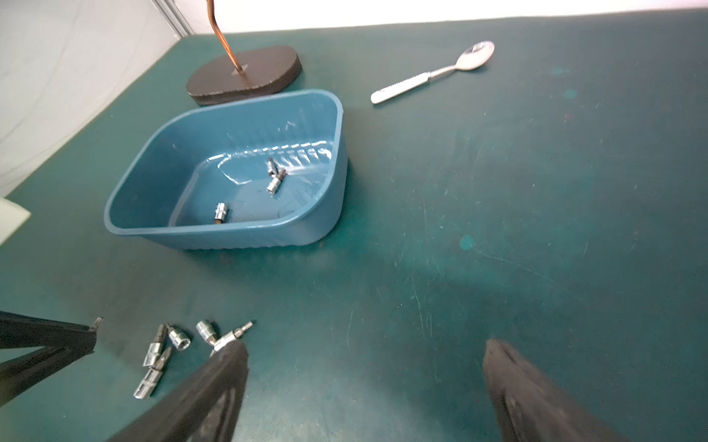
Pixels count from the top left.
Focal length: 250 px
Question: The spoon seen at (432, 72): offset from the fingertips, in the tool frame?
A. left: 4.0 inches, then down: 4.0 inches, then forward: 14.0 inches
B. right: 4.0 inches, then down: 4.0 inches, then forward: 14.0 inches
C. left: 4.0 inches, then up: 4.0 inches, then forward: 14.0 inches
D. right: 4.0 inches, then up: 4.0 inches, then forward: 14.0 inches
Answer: D. right: 4.0 inches, then up: 4.0 inches, then forward: 14.0 inches

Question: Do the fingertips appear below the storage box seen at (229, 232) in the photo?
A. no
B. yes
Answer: B. yes

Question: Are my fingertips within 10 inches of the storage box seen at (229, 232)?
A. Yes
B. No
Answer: A. Yes

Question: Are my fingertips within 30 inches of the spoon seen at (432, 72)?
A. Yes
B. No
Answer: A. Yes

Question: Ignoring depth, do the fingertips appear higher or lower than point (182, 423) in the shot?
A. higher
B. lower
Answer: A. higher

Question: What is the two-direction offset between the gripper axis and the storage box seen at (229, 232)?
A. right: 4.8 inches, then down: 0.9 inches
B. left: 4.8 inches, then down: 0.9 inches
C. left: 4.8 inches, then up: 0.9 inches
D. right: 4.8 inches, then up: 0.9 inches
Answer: B. left: 4.8 inches, then down: 0.9 inches

